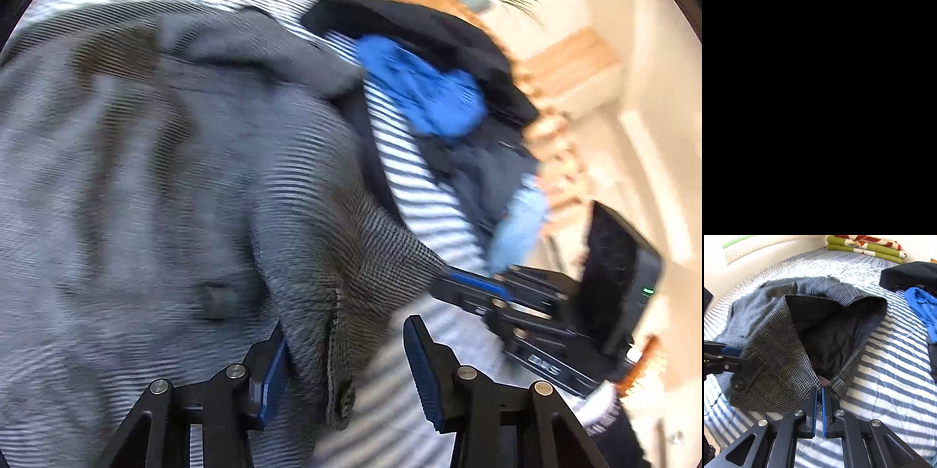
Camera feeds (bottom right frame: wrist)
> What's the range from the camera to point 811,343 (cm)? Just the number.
21.5
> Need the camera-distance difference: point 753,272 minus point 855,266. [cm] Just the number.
20.4
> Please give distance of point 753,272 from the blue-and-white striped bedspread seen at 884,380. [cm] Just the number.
105.9
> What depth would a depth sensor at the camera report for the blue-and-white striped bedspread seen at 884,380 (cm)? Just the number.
16.9
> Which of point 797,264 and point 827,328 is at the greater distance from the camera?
point 797,264
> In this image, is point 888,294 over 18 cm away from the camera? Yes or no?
yes
